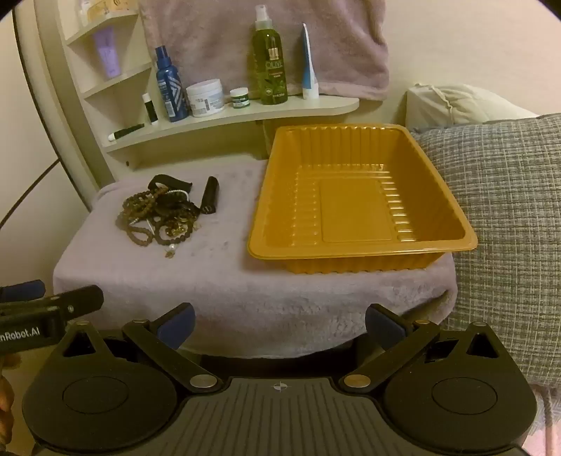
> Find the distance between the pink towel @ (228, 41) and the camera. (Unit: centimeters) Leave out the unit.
33.4
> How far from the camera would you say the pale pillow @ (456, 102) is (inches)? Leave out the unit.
12.1
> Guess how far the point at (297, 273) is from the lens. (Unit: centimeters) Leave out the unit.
26.8
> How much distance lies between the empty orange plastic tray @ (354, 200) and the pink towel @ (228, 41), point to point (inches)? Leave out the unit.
13.1
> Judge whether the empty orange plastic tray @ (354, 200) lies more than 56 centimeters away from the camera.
no
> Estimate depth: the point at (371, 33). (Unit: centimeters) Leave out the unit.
30.6
